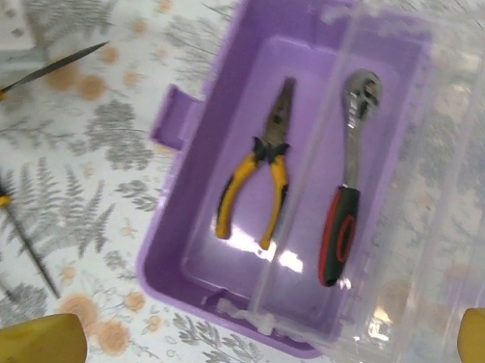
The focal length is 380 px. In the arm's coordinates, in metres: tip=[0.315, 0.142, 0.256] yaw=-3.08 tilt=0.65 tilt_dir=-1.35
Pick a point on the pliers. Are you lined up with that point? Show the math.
Pliers: at (276, 130)
Spot straight below the gripper: (303, 281)
Error right in the image ≈ -0.019 m
Error up in the image ≈ 0.135 m
Image right, in the arm's axes = (cos(yaw), sin(yaw)) = (cos(-3.08), sin(-3.08)) = (-0.998, -0.062)
Image up, in the arm's axes = (-sin(yaw), cos(yaw)) = (0.062, -0.998)
Move = error right × image right + error up × image up = -0.019 × (-0.998, -0.062) + 0.135 × (0.062, -0.998) = (0.027, -0.134) m
Target = tip + move = (0.315, 0.142) + (0.027, -0.134) = (0.342, 0.008) m
Distance to move = √(0.027² + (-0.134)²) = 0.137 m
Lined up (within 0.02 m)? 0.137 ≥ 0.02, so no
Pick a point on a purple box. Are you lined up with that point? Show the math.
Purple box: at (163, 244)
Spot straight below the gripper: (303, 281)
Error right in the image ≈ -0.108 m
Error up in the image ≈ 0.033 m
Image right, in the arm's axes = (cos(yaw), sin(yaw)) = (cos(-3.08), sin(-3.08)) = (-0.998, -0.062)
Image up, in the arm's axes = (-sin(yaw), cos(yaw)) = (0.062, -0.998)
Move = error right × image right + error up × image up = -0.108 × (-0.998, -0.062) + 0.033 × (0.062, -0.998) = (0.110, -0.026) m
Target = tip + move = (0.315, 0.142) + (0.110, -0.026) = (0.425, 0.116) m
Distance to move = √(0.110² + (-0.026)²) = 0.113 m
Lined up (within 0.02 m)? 0.113 ≥ 0.02, so no
